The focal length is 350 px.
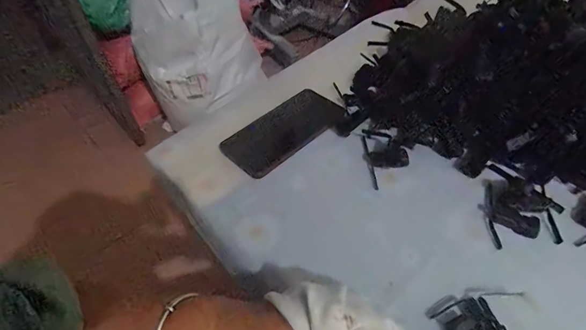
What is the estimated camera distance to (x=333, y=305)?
0.229 m

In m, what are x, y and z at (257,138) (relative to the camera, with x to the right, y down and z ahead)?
(-0.045, -0.033, 0.443)

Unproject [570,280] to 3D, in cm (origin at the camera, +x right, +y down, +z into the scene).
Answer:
(26.5, 11.0, 32.9)

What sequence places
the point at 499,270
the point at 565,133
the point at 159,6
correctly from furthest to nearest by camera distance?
the point at 159,6 > the point at 565,133 > the point at 499,270

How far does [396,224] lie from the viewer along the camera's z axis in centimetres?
37.5

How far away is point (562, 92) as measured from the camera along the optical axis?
1.252 ft

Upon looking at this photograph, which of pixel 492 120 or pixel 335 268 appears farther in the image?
pixel 492 120

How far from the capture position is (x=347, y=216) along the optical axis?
0.381 meters

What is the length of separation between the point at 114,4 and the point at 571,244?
1.082m

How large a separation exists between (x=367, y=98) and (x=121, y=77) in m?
0.856

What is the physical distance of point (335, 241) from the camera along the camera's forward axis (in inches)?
14.29

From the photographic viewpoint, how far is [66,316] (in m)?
0.251

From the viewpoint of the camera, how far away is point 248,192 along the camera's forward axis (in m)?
0.396

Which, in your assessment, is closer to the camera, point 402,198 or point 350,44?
point 402,198

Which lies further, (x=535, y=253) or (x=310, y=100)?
(x=310, y=100)

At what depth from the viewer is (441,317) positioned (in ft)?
0.999

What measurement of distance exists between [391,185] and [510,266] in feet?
0.461

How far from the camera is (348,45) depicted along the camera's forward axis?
0.572 meters

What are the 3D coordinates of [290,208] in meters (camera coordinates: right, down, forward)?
(-0.003, 0.048, 0.387)

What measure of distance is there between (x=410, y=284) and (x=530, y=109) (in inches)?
9.72

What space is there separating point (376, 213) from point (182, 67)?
76.4 centimetres

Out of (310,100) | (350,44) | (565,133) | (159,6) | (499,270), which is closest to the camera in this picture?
(499,270)

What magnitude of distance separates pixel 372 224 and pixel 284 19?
1.270 m
